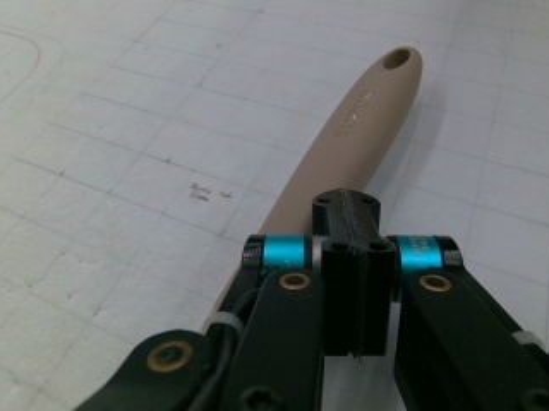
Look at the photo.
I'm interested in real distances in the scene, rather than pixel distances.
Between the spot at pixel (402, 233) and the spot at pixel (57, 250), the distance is 11 cm.
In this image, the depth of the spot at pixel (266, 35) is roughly 18 cm.
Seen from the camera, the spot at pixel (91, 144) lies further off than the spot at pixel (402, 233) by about 4 cm.
